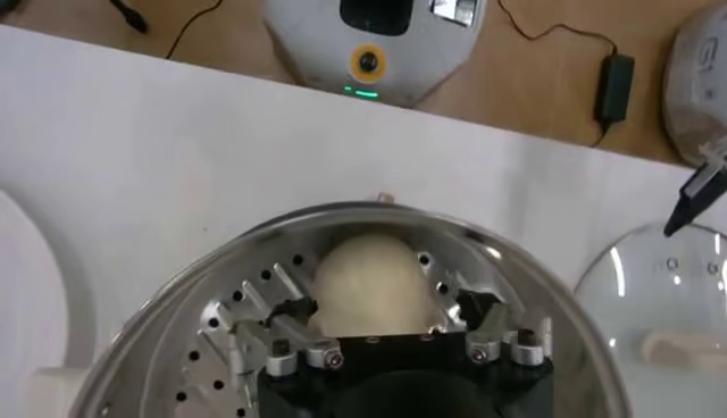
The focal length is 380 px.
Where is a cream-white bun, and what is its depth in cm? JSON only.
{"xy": [369, 285], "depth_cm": 20.8}
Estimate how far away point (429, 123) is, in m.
0.403
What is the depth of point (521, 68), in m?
1.211
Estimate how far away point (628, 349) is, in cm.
44.1
